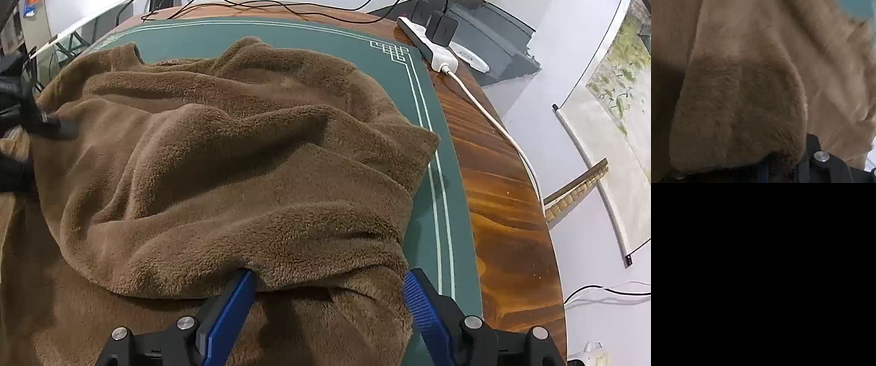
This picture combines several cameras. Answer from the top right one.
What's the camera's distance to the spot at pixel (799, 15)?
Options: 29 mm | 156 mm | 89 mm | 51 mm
156 mm
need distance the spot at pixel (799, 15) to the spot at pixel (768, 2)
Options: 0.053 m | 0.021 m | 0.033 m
0.033 m
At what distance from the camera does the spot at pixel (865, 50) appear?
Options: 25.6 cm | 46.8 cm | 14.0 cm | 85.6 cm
25.6 cm
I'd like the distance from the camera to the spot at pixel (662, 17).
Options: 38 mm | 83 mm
83 mm
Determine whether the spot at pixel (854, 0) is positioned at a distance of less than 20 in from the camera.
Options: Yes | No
Yes
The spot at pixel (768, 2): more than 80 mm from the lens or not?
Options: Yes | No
Yes
